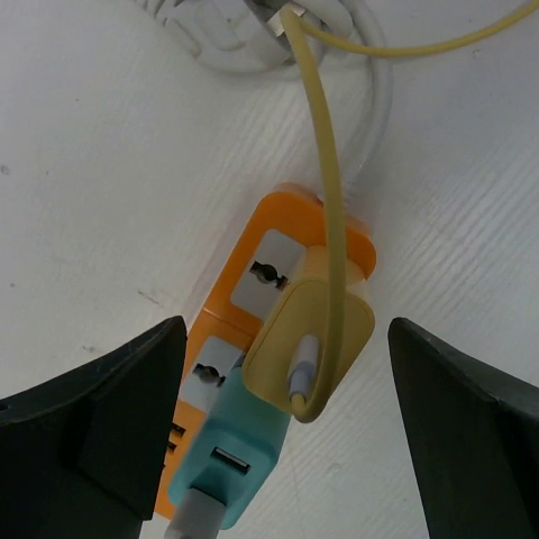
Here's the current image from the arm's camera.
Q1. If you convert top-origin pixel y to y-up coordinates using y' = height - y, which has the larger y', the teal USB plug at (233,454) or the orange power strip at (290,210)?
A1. The orange power strip.

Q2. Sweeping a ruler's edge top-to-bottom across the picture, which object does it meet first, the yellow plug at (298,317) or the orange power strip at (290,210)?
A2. The orange power strip.

